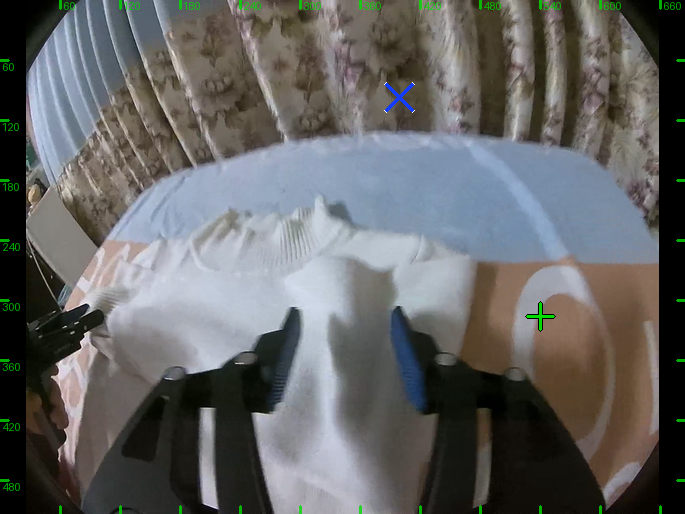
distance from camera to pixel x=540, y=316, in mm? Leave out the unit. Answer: 124
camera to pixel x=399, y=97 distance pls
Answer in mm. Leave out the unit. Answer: 470
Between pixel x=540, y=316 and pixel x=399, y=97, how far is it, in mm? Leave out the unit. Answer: 529
